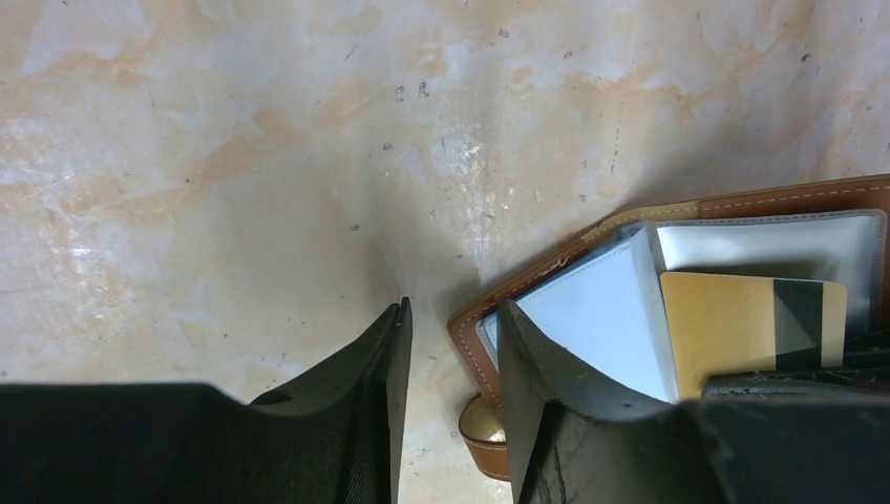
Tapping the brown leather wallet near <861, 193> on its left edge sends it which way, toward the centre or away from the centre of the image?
Away from the centre.
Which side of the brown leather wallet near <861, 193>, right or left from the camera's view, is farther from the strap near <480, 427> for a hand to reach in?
Right.
